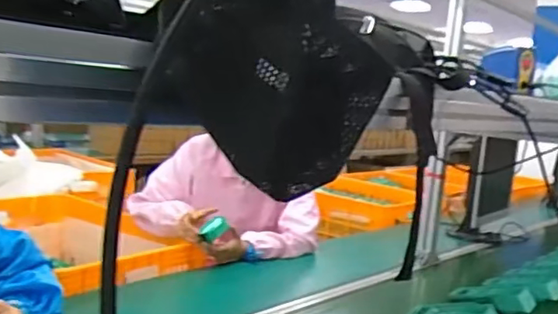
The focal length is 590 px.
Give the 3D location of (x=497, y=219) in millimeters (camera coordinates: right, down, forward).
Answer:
(796, 227, 2093)

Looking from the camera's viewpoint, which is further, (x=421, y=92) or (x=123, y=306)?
(x=123, y=306)

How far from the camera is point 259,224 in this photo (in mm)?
1709

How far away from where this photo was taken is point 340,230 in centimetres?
235.4

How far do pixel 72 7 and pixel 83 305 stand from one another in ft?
2.813

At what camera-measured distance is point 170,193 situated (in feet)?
5.523

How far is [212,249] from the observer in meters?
1.463

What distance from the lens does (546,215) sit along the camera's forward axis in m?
2.694

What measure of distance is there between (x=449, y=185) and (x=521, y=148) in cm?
28.2

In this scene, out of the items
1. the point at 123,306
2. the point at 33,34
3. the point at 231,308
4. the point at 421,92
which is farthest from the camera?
the point at 231,308

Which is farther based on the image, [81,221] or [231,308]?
[81,221]

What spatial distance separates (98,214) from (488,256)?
1.327m

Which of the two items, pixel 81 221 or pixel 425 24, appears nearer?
pixel 425 24

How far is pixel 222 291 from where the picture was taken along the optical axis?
1.526m

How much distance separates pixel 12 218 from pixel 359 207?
1199 mm

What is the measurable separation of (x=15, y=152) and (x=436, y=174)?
1.366 meters

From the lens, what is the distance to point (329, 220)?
7.758 feet

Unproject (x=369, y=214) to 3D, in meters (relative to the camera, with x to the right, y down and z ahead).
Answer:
(0.349, 0.220, 2.241)

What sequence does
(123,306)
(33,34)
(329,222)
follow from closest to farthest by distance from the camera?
(33,34) → (123,306) → (329,222)

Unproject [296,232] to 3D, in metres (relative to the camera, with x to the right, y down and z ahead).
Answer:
(0.051, 0.208, 1.628)

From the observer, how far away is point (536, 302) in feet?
4.311

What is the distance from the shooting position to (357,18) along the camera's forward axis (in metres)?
0.819

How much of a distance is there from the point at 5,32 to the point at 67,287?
3.014 feet
